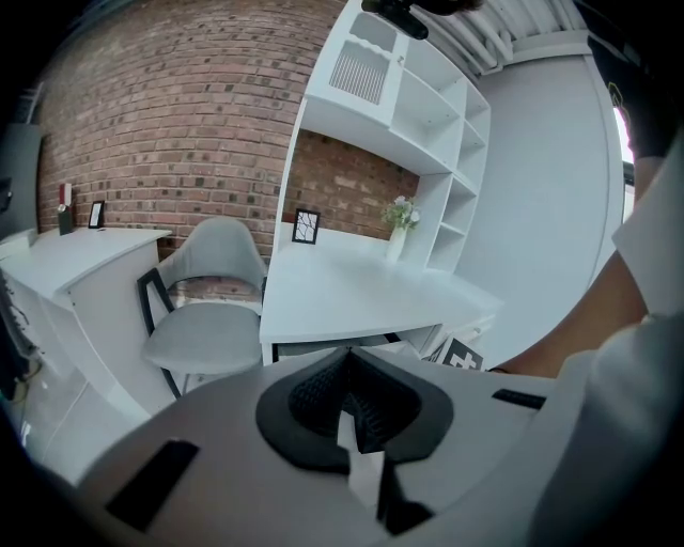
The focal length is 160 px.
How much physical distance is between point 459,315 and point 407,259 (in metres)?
0.525

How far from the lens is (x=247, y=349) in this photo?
475mm

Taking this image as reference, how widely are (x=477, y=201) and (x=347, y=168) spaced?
75.8 centimetres

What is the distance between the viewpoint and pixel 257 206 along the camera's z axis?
26.34 inches

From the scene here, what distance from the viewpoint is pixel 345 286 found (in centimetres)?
39.3

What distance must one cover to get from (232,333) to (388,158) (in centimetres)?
105.1

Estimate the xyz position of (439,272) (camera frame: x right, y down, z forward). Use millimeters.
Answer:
(541, 12, 840)

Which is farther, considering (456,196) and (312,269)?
(456,196)

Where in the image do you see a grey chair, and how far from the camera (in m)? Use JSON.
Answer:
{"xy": [208, 309], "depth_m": 0.572}

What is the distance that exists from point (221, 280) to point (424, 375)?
956mm

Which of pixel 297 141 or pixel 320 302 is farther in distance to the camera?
pixel 297 141

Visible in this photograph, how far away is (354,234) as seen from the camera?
2.694 feet

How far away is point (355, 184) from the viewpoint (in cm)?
78.7

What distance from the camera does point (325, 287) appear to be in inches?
14.24

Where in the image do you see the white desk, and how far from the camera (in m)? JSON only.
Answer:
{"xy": [342, 288], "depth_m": 0.379}

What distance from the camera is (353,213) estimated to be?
0.849 meters

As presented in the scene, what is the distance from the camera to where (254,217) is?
2.245 ft

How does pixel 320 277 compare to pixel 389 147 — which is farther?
pixel 389 147

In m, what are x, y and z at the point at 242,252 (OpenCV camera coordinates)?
(-0.464, -0.083, 0.659)
